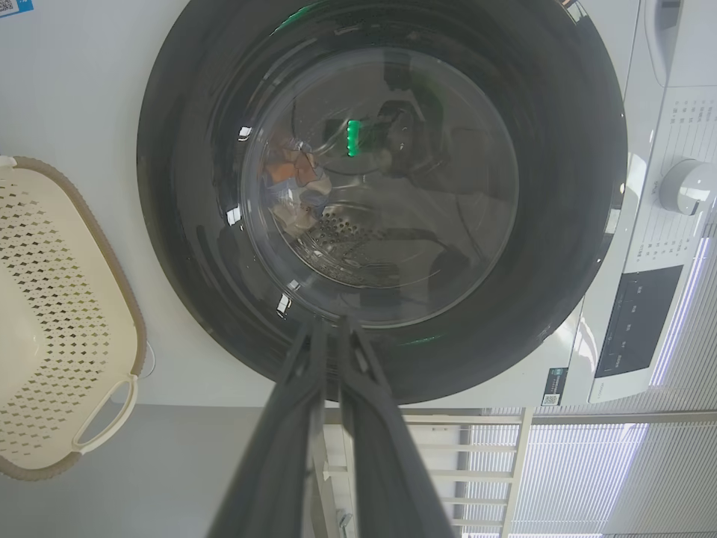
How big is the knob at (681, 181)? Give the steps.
Physical span ≈ 4.9 cm
Edge pixels: (668, 171), (706, 199)
Span in the image = √((706 − 668)² + (199 − 171)²) = 47 px
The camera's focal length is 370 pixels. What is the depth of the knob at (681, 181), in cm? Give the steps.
Depth = focal length × physical span ÷ span in the image = 370 × 4.9 ÷ 47 = 38.6 cm
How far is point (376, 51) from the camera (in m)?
0.352
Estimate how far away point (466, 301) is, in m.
0.420
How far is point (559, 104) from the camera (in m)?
0.316
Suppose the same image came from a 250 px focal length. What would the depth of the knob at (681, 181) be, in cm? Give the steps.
Depth = focal length × physical span ÷ span in the image = 250 × 4.9 ÷ 47 = 26.1 cm
